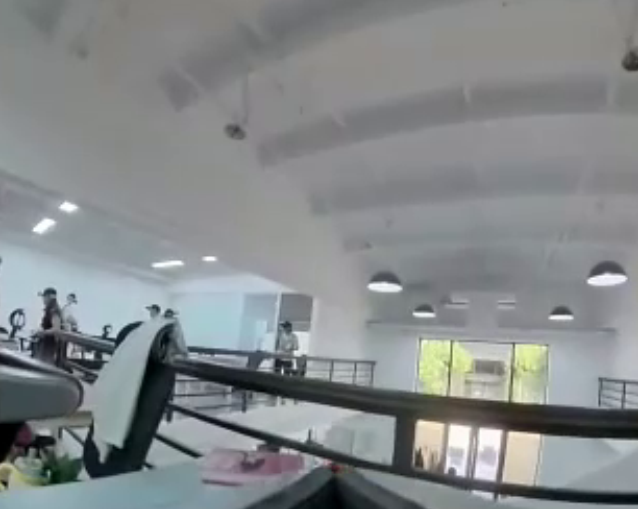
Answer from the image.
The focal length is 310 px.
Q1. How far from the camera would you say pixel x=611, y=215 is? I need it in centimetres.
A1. About 374.9 cm from the camera.

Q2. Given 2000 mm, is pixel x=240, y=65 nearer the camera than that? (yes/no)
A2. no

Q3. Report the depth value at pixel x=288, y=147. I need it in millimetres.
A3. The depth is 4357 mm.

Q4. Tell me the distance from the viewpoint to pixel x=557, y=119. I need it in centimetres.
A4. 291.7 cm, roughly.

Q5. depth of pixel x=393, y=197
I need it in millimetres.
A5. Looks like 4986 mm.

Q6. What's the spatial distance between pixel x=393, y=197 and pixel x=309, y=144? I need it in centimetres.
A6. Around 161.9 cm, point to point.

